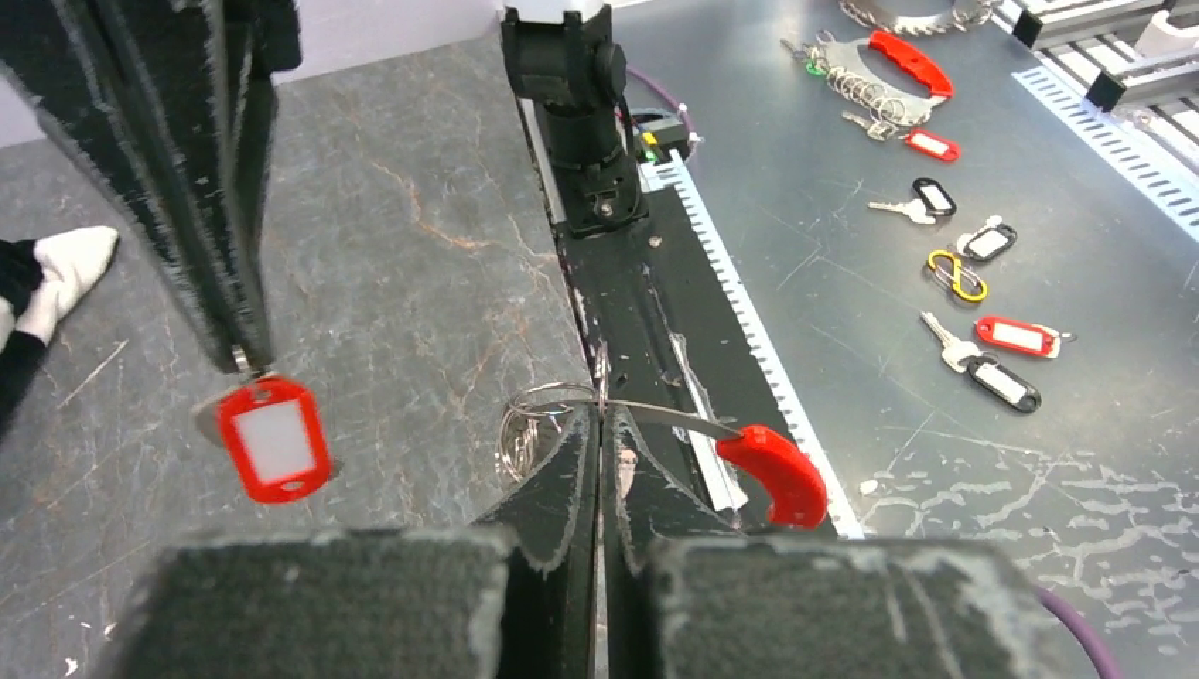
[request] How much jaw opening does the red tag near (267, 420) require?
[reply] ~2.2 cm.
